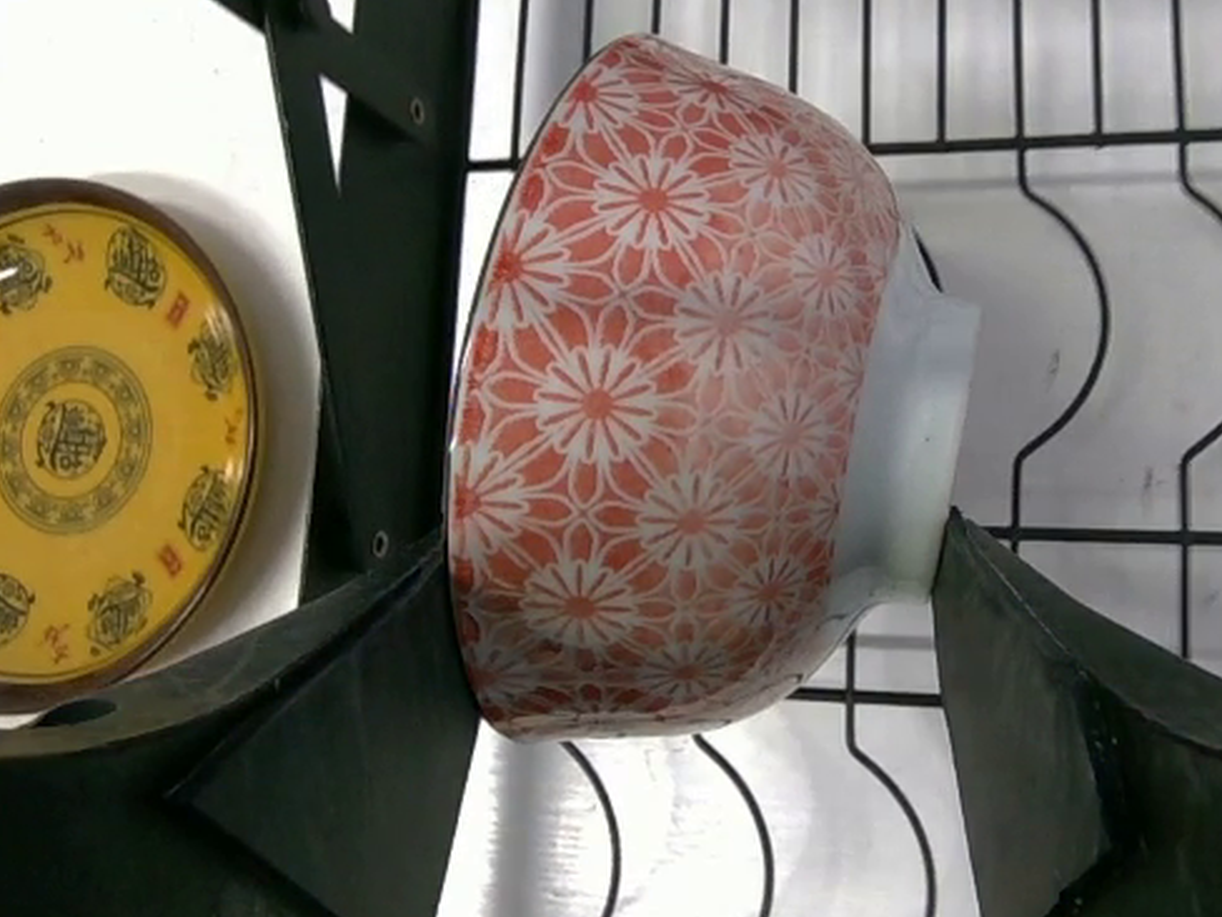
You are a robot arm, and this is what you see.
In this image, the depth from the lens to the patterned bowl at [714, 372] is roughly 11 cm.
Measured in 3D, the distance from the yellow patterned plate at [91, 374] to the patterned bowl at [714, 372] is 26 cm.
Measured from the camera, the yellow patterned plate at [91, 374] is 29 cm away.
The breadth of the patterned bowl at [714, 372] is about 6 cm.
